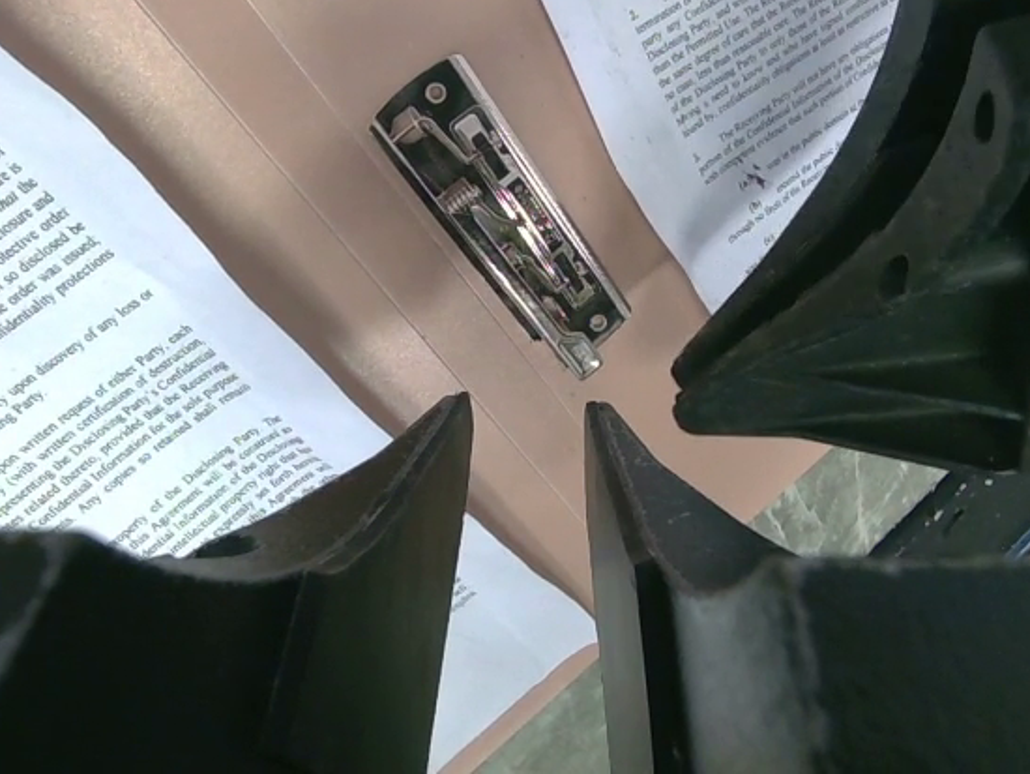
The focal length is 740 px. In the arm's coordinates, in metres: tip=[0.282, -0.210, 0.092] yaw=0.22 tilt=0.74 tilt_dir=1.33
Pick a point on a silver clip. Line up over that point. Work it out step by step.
Silver clip: at (446, 135)
Where the gripper would land: (438, 329)
Gap right in the picture ≈ 0.002 m
Gap up in the picture ≈ 0.057 m
Picture right, in the arm's axes = (cos(yaw), sin(yaw)) = (cos(0.22), sin(0.22)) = (0.976, 0.218)
Picture up, in the arm's axes = (-sin(yaw), cos(yaw)) = (-0.218, 0.976)
Move = gap right · picture right + gap up · picture up = 0.002 · (0.976, 0.218) + 0.057 · (-0.218, 0.976) = (-0.010, 0.056) m
Goal = tip + move = (0.282, -0.210) + (-0.010, 0.056) = (0.272, -0.154) m
Length of the move = √((-0.010)² + 0.056²) = 0.057 m
Lined up already (within 0.02 m)? 0.057 ≥ 0.02, so no
